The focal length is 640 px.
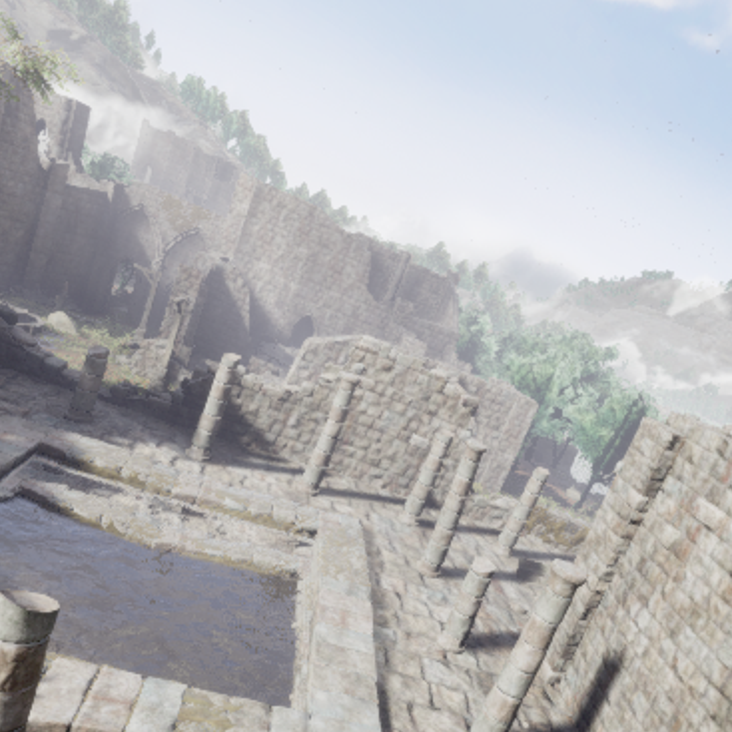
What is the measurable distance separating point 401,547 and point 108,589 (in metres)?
8.65

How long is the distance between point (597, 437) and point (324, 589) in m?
29.7

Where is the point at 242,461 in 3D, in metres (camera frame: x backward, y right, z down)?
(-20.95, -3.89, 3.20)

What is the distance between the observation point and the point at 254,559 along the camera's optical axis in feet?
50.4

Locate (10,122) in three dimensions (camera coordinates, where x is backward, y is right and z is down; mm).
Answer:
(-42417, -20119, -13513)

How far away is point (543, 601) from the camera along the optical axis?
9.99 m

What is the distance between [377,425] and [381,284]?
41.7m

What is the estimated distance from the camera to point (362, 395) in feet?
73.9

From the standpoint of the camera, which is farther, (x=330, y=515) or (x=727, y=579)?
(x=330, y=515)

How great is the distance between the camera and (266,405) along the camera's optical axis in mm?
22311

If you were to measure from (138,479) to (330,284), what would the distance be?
125ft

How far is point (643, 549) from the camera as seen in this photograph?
12.5 metres

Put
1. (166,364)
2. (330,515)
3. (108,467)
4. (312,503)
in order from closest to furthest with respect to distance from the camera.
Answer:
(108,467) → (330,515) → (312,503) → (166,364)

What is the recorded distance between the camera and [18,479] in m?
15.4

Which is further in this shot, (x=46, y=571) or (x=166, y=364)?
(x=166, y=364)

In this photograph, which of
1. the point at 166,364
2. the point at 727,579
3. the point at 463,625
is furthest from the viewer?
the point at 166,364

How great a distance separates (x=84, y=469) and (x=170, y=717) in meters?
9.06

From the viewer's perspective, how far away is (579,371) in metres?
42.7

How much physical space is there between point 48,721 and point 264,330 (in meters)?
46.0

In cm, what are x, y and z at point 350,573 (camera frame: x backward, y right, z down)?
(-1484, -35, 500)

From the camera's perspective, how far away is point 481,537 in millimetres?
22022

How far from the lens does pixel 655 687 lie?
10611 mm

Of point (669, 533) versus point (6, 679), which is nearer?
point (6, 679)
